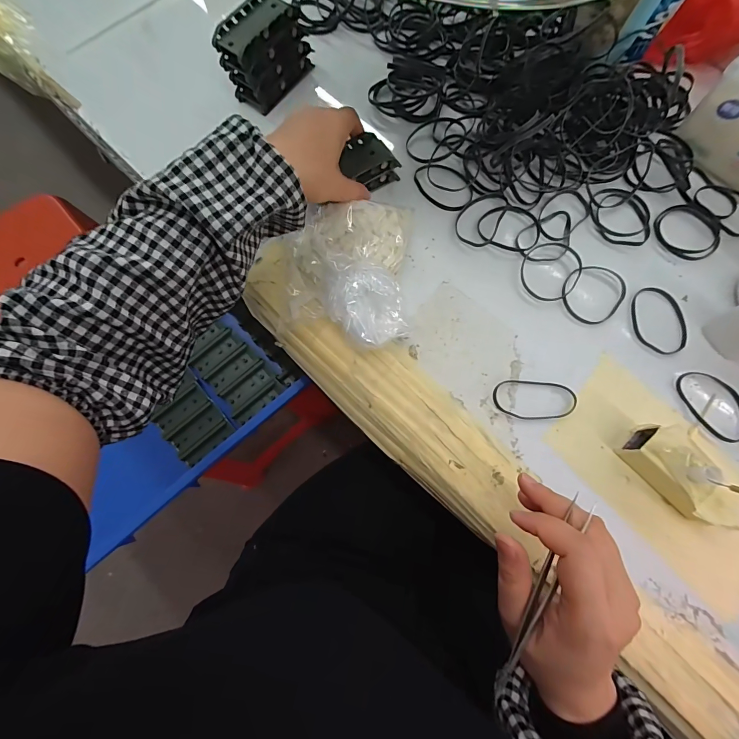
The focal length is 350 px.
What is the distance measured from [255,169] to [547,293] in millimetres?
283

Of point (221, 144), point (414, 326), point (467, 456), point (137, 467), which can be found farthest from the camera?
point (137, 467)

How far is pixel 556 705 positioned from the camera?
0.707ft

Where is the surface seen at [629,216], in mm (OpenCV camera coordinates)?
(273, -160, 366)

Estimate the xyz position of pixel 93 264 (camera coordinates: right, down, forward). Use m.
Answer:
(-0.179, -0.068, 0.226)

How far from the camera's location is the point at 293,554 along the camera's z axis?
426 millimetres

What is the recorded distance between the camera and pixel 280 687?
35.4cm

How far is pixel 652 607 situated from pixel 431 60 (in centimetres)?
60.2

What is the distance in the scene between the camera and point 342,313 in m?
0.299

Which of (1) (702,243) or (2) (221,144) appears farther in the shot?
(1) (702,243)

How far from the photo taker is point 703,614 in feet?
0.904

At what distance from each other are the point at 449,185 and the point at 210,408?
49.8cm

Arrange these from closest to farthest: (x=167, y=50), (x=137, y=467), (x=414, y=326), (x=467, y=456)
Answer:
(x=467, y=456) < (x=414, y=326) < (x=167, y=50) < (x=137, y=467)

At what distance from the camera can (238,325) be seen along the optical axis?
25.29 inches

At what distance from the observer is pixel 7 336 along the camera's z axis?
0.214 metres

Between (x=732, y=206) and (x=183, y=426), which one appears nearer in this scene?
(x=732, y=206)

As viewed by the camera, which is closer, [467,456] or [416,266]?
[467,456]

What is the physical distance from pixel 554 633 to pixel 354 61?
0.595 m

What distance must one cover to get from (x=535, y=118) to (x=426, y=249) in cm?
17.1

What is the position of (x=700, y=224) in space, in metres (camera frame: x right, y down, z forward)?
(0.347, -0.152, 0.365)

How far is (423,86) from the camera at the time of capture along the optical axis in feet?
1.335

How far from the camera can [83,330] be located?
23.1 cm

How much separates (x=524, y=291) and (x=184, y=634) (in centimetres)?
46.6
